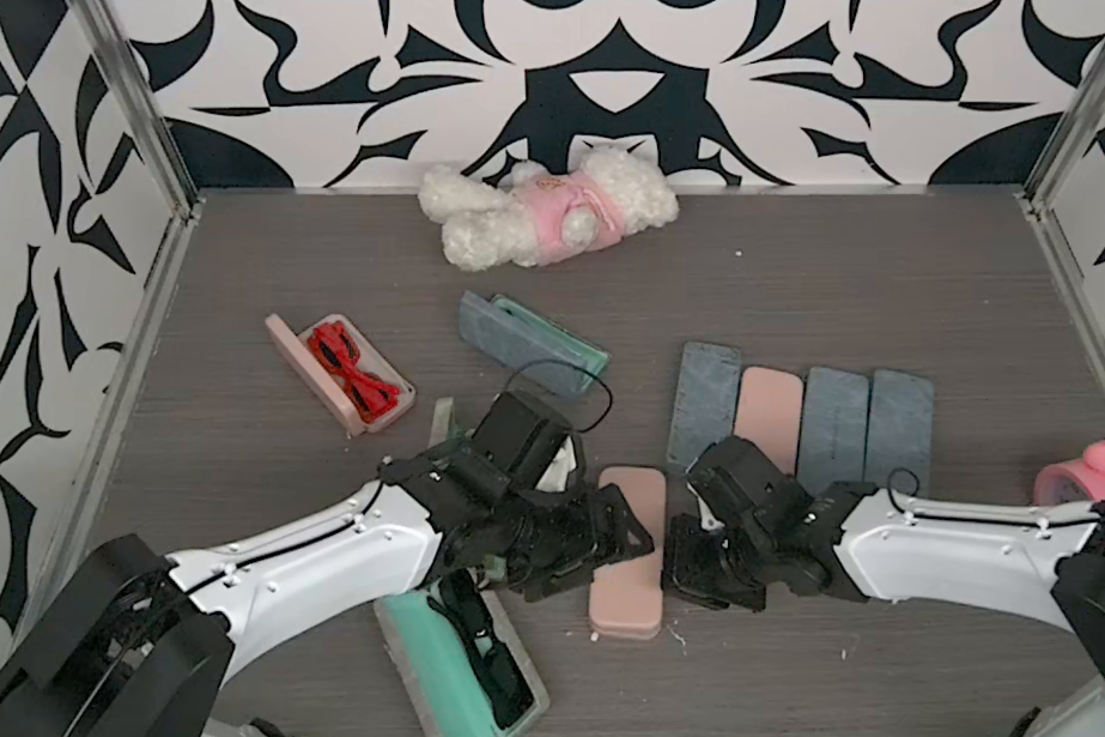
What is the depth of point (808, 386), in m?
1.00
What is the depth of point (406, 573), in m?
0.59
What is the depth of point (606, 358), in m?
1.04
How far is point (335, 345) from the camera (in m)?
1.04
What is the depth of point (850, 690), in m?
0.84
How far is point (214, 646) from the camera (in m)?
0.44
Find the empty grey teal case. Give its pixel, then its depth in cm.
(540, 348), 97.4 cm
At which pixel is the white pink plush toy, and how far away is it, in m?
(533, 215), 1.078 m
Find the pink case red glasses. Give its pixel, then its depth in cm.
(365, 392), 101.7 cm
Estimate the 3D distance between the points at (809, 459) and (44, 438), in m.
0.81
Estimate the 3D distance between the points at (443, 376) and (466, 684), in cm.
33.4
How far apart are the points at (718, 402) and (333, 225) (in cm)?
59.0
